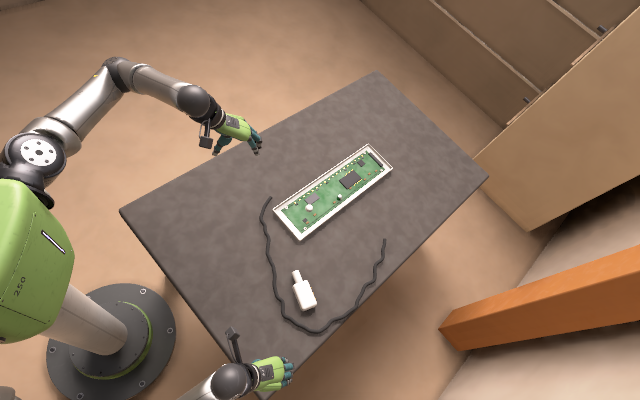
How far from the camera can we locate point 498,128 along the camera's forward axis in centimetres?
317.1

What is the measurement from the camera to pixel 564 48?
2541mm

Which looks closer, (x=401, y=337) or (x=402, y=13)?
(x=401, y=337)

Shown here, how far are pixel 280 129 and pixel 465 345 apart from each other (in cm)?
157.3

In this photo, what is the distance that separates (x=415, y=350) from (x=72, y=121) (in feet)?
6.477

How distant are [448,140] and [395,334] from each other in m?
1.136

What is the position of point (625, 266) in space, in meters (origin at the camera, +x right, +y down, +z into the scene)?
(1.024, 0.223, 1.207)

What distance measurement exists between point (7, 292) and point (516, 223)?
290.6 centimetres

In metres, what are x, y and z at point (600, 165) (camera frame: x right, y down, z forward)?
(1.626, -0.200, 2.086)

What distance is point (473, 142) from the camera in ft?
9.867

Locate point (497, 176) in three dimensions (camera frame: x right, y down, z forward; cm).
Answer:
(128.9, -17.1, 261.3)

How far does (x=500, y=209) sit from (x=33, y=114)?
320.0 centimetres

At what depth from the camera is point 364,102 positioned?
1877 millimetres

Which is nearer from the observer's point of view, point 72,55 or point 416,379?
point 416,379

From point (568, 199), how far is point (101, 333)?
265.1cm

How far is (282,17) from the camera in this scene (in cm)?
314.0

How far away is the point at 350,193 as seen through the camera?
5.184ft

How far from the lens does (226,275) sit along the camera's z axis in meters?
1.295

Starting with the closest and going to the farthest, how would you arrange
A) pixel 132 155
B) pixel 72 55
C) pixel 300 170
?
1. pixel 300 170
2. pixel 132 155
3. pixel 72 55

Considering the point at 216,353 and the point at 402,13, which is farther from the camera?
the point at 402,13

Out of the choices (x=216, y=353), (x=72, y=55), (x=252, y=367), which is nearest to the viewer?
(x=252, y=367)

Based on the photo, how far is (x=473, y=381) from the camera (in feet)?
6.063

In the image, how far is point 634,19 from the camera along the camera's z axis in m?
1.661
